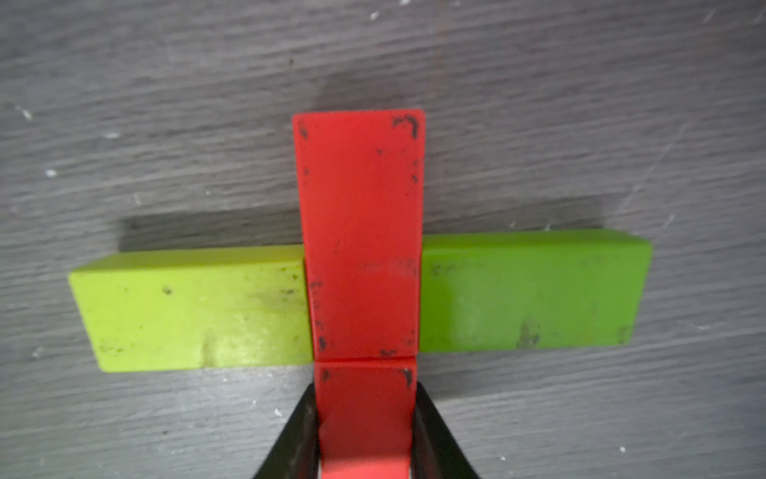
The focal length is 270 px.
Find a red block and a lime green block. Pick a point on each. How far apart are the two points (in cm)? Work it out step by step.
Red block: pixel (376, 256), depth ≈ 6.5 cm
Lime green block: pixel (530, 288), depth ≈ 7.2 cm
Offset in the image plane ≈ 4.3 cm
Depth offset = 7.2 − 6.5 = 0.7 cm
Straight-line distance = √(offset in the image plane² + depth offset²) = √(4.3² + 0.7²) = 4.4 cm
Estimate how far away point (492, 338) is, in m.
0.08
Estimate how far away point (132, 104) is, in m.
0.07
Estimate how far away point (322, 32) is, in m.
0.07
